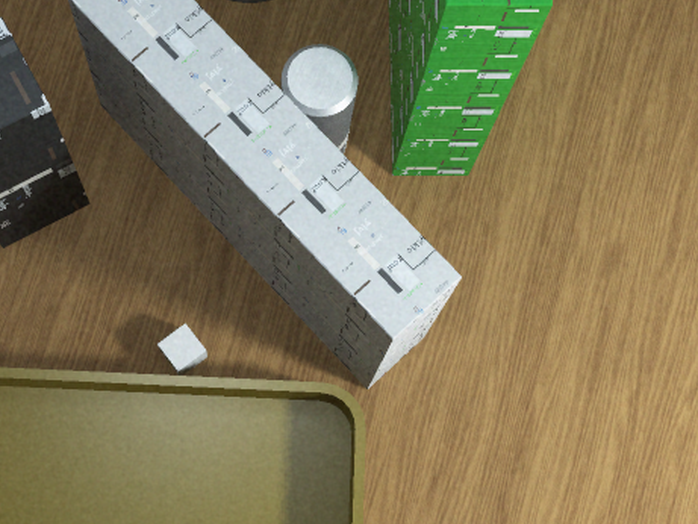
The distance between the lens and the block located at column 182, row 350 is 990 millimetres.
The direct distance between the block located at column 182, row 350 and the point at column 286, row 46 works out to 264 millimetres.
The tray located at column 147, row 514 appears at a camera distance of 981 millimetres.
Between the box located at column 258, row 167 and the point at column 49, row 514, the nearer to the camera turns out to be the box located at column 258, row 167.
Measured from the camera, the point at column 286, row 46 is 1083 millimetres away.
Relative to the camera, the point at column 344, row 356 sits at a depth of 996 millimetres.
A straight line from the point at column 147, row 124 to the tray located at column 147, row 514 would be 284 millimetres long.
